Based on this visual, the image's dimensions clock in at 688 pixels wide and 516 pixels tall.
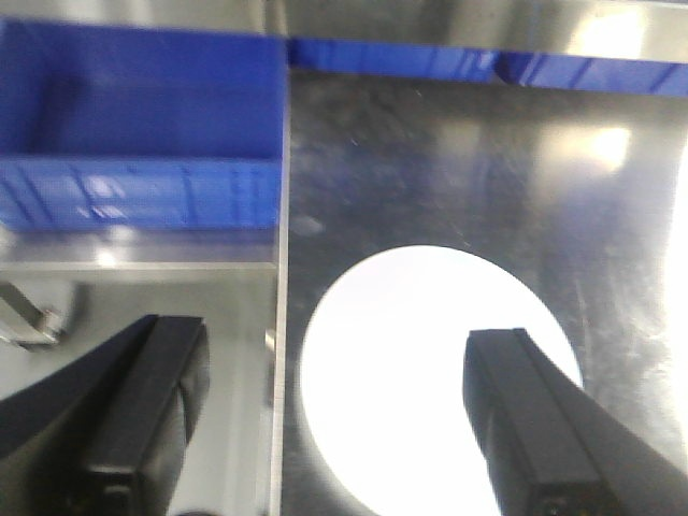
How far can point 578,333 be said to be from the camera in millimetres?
394

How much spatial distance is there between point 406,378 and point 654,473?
0.967ft

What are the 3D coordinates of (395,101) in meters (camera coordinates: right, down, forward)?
(0.056, -0.120, 0.487)

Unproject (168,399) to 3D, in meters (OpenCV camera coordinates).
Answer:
(-0.028, 0.029, 0.091)

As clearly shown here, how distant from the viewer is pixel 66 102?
3.022 ft

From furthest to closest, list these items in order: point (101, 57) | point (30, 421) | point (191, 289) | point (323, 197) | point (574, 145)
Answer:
point (191, 289) > point (101, 57) > point (574, 145) > point (323, 197) > point (30, 421)

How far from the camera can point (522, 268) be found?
16.42 inches

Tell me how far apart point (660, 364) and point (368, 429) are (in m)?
0.22

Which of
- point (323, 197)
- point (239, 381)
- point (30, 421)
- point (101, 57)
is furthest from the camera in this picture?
point (239, 381)

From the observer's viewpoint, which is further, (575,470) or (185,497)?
(185,497)

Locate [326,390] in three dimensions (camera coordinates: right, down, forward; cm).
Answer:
(-0.4, 10.2, 34.3)

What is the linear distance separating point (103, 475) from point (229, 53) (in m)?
0.93

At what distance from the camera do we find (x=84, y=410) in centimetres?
8.1

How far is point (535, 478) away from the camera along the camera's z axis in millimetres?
76

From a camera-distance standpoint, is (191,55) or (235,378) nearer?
(191,55)

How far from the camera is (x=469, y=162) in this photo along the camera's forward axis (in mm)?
462

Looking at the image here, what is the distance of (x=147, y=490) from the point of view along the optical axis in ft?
0.27

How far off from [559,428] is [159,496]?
6.5cm

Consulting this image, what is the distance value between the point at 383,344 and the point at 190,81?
757 millimetres

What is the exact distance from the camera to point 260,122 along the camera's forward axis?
95.8 cm

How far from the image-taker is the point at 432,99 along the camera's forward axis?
49.5 cm

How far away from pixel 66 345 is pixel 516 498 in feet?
3.85

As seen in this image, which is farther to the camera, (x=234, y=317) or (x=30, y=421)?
(x=234, y=317)
